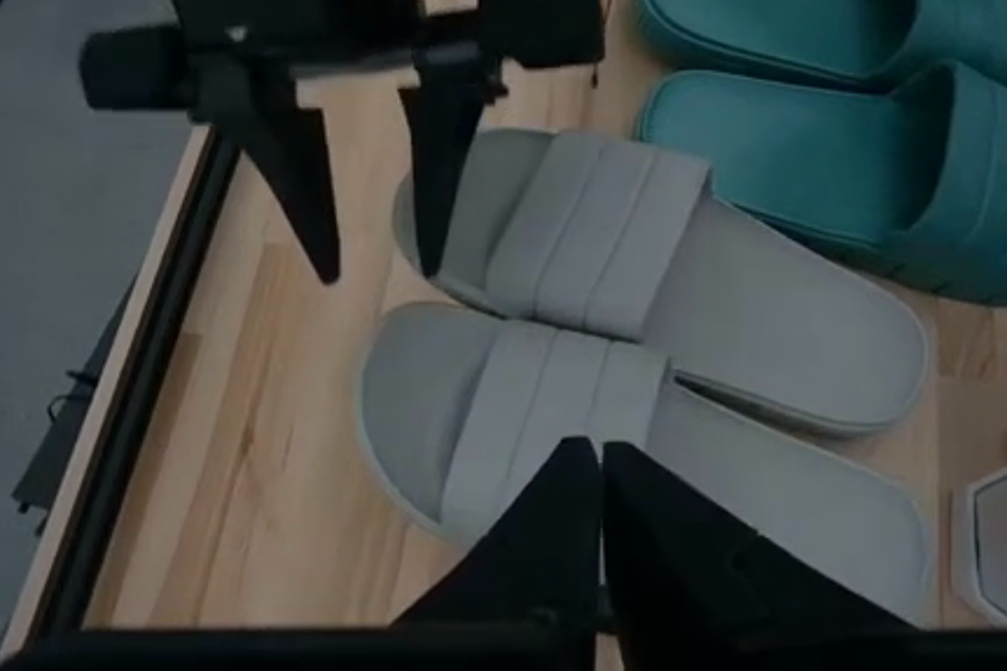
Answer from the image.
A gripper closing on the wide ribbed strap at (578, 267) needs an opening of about 7.2 centimetres.
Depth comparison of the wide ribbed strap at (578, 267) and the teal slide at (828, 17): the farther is the teal slide.
